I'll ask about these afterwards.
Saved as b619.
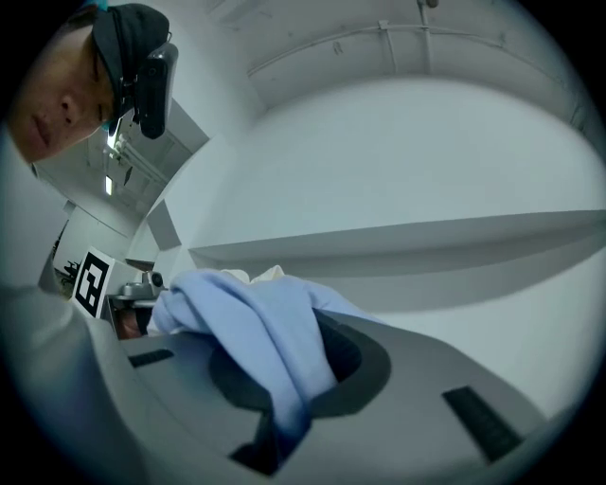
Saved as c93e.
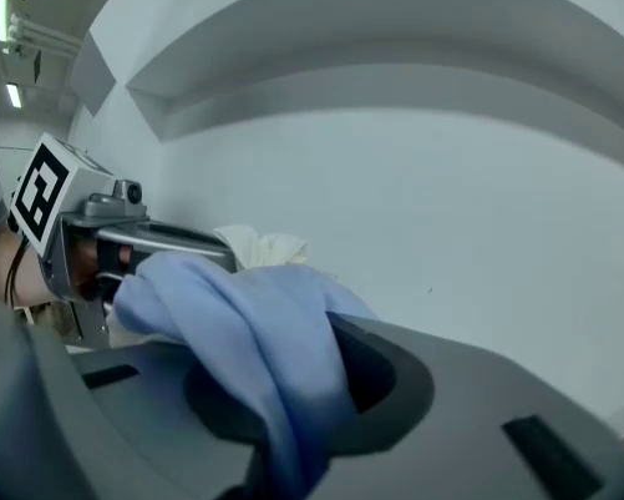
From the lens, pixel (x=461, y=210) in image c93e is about 23.2 centimetres away.
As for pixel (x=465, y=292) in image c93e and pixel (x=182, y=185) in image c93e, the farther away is pixel (x=182, y=185) in image c93e.
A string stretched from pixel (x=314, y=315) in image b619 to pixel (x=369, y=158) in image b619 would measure 38.5 centimetres.
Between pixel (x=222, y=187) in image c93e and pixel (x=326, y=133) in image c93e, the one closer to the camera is pixel (x=326, y=133) in image c93e.
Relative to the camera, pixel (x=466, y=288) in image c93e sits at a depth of 25.0 centimetres.
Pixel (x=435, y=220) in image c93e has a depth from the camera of 24.9 centimetres.
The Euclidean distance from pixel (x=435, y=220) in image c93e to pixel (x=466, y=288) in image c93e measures 12.3 centimetres.
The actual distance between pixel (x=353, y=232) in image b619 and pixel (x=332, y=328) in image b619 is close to 21.6 centimetres.
